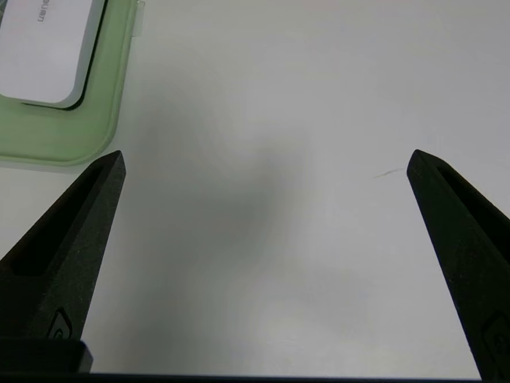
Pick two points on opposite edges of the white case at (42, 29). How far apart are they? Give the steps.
True size ≈ 6.4 cm
Edge pixels: (2, 19), (95, 43)
Size in pixels = sqrt((95 - 2)^2 + (43 - 19)^2) = 96 px
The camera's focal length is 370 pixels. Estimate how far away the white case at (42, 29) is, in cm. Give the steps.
Distance = focal length * true size / size in pixels = 370 * 6.4 / 96 = 24.7 cm
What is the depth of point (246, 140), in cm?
27.0
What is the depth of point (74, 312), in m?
0.08
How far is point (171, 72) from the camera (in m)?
0.28
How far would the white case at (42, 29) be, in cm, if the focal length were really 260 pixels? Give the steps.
Distance = focal length * true size / size in pixels = 260 * 6.4 / 96 = 17.3 cm
